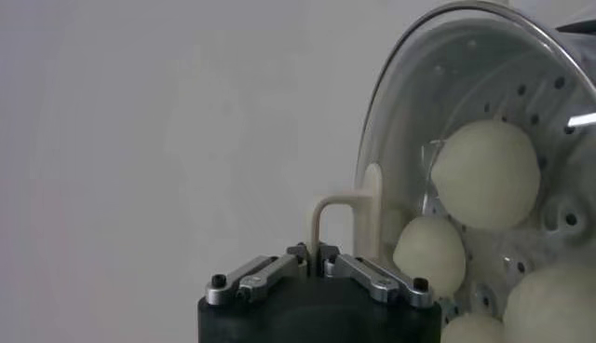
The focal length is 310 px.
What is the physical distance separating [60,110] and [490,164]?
22.43 inches

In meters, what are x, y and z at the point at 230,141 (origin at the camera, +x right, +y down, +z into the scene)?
(-0.111, -0.051, 0.495)

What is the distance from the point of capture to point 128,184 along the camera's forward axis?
487 millimetres

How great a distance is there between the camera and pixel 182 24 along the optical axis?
0.462 metres

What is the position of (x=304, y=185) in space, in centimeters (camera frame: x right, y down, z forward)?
(0.9, 2.2, 50.9)

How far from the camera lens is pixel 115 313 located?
19.69 inches

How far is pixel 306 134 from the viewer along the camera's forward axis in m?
0.500

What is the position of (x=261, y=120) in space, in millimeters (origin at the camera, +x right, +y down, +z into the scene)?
(-62, -84, 495)

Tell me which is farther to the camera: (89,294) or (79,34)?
(89,294)

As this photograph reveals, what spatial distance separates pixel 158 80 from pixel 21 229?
322 mm

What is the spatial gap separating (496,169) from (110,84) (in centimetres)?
51.9

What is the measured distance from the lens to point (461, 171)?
0.682 ft

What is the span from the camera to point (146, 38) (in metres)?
0.460

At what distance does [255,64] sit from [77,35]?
0.888 ft

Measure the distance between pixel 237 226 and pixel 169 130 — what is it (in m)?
0.188

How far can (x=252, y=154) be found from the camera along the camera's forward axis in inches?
19.68

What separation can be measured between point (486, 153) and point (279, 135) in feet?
1.125

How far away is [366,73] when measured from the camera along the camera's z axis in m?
0.486

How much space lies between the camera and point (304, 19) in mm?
473

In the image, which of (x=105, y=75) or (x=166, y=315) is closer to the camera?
(x=105, y=75)
